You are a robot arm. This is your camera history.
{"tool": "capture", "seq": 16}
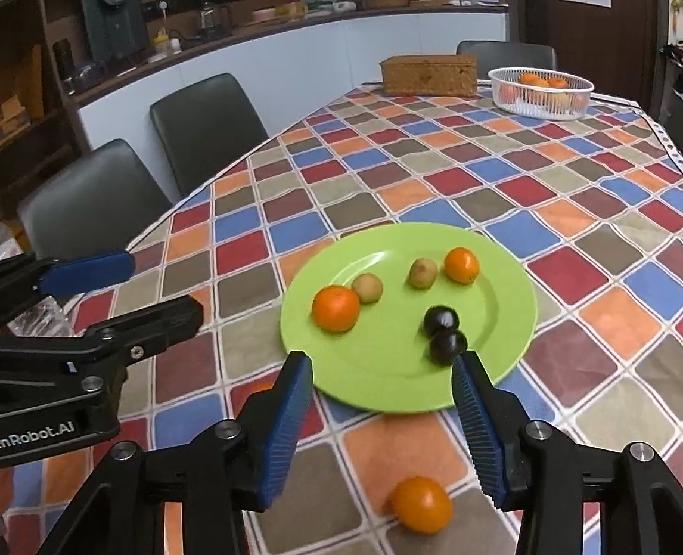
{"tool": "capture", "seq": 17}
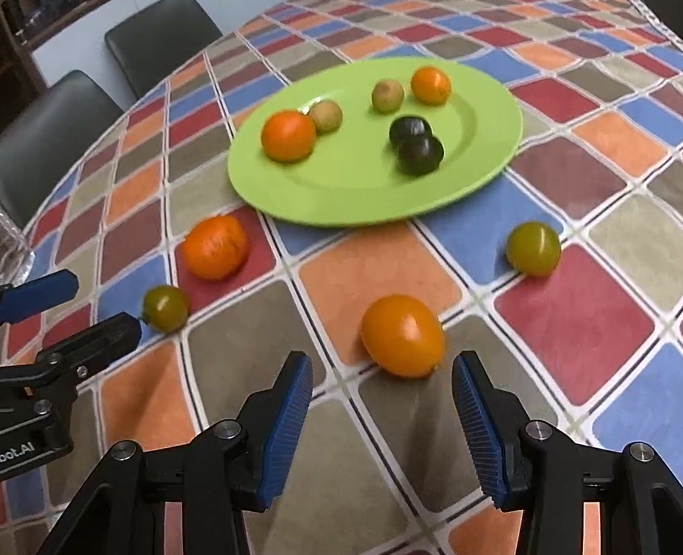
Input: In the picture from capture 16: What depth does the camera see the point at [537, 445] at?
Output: Roughly 6.9 cm.
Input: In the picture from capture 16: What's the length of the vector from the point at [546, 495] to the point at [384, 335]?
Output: Roughly 24.5 cm.
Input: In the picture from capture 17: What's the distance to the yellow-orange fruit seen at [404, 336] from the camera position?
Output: Roughly 14.2 cm.
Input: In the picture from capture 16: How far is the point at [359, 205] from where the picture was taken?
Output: Roughly 47.1 cm.
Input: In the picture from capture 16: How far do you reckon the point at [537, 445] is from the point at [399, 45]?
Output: Roughly 207.1 cm.
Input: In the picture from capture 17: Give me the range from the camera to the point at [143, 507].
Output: Roughly 6.1 cm.
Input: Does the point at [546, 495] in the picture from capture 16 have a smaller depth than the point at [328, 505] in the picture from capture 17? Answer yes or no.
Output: Yes.
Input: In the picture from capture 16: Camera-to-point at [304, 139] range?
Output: Roughly 71.8 cm.
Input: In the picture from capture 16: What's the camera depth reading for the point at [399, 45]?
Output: Roughly 167.7 cm.
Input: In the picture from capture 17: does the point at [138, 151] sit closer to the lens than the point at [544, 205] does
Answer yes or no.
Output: No.
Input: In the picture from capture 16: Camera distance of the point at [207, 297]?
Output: Roughly 38.6 cm.
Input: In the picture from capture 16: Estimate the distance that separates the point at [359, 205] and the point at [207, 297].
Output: Roughly 22.3 cm.
